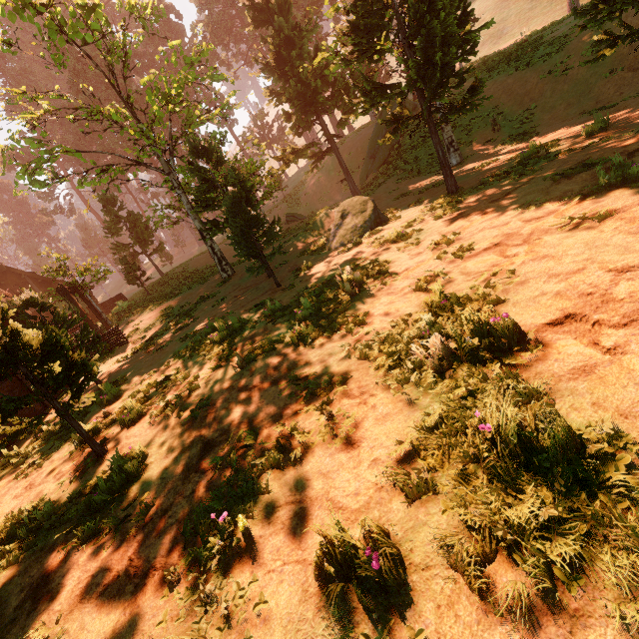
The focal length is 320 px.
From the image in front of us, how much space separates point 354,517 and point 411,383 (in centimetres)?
174

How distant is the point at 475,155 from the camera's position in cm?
1608

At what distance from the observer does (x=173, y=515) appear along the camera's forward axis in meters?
3.94

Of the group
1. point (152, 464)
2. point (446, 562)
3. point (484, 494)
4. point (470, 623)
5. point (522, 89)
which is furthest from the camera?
point (522, 89)

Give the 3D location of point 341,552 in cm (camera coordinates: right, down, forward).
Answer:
(17, 179, 246)

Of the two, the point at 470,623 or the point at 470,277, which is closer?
the point at 470,623

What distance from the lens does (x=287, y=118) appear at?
76.4 ft

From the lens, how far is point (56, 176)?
15.6 meters

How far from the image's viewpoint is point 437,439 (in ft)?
9.93

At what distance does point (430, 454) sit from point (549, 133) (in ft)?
51.8

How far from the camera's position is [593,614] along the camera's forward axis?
1.72 meters

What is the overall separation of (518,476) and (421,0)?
1253 cm

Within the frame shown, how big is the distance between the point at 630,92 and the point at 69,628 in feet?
69.2

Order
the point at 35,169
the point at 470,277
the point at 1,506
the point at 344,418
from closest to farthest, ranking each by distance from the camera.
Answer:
the point at 344,418, the point at 470,277, the point at 1,506, the point at 35,169

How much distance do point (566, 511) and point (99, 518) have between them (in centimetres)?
555

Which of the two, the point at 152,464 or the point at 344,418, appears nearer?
the point at 344,418

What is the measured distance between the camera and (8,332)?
16.6ft

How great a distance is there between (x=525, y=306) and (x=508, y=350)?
3.09ft

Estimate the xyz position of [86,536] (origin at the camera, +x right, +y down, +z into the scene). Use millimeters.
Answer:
(-3073, 2862, 4211)

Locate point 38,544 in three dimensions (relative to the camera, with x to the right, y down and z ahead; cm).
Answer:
(-393, 315, 446)

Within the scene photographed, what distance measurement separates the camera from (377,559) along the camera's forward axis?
239 centimetres

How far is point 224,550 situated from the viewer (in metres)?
3.13

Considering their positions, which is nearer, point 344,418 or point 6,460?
point 344,418
